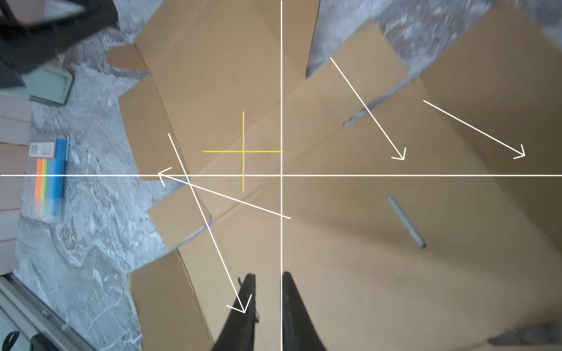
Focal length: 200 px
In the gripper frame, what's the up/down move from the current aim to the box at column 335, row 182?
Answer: 0.9 cm up
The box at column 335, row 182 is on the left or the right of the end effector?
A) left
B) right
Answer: B) right
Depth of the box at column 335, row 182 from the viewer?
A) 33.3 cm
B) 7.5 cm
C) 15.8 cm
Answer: C) 15.8 cm
